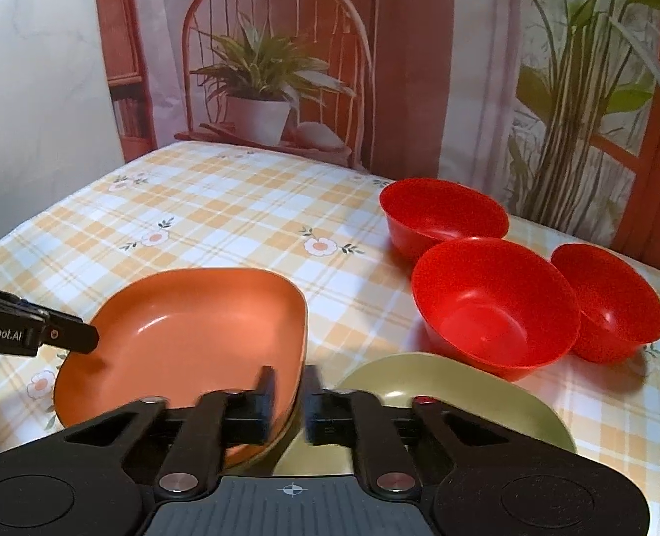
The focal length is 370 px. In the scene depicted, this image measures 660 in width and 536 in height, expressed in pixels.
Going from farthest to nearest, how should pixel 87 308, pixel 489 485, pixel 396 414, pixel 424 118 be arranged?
pixel 424 118 → pixel 87 308 → pixel 396 414 → pixel 489 485

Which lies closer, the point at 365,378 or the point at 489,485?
the point at 489,485

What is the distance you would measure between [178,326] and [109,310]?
4.7cm

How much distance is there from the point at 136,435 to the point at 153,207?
39.5cm

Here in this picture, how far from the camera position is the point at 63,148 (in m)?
0.843

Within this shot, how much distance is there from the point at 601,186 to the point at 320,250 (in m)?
0.400

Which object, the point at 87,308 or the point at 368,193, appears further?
the point at 368,193

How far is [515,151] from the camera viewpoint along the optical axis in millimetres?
454

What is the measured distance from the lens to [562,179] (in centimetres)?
43.7

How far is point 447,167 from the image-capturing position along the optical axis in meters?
0.527

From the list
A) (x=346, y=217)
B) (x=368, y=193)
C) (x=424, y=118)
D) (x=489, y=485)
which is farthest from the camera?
(x=424, y=118)

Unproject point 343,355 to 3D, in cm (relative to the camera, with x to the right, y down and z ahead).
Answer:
(1.0, 5.9, 24.8)

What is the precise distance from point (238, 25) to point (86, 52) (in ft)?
1.985

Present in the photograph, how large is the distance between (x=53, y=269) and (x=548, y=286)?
1.512 feet

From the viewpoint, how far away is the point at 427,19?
0.409 m

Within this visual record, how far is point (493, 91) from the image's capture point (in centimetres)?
42.7

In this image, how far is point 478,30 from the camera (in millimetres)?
387

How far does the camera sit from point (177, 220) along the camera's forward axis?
0.378 meters

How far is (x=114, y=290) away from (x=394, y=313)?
0.240m

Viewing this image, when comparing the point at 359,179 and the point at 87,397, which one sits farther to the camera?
the point at 359,179

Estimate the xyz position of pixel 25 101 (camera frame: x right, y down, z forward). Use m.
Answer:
(-0.822, -0.487, 0.692)

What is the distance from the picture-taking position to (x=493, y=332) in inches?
10.11

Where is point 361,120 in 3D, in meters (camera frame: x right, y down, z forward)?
(0.052, -0.233, 0.554)
